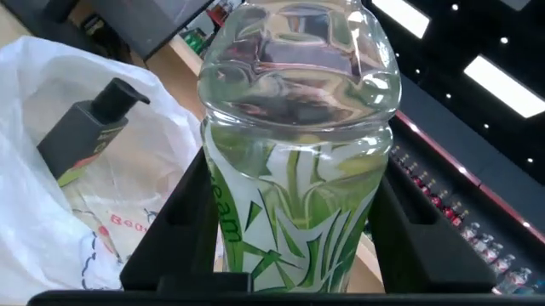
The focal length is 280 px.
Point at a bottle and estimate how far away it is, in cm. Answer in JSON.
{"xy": [94, 121], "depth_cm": 25.3}
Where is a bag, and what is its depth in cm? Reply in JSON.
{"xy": [74, 226], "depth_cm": 24.2}
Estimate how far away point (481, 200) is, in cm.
172.2
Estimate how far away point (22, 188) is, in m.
0.220
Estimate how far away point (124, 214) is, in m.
0.340
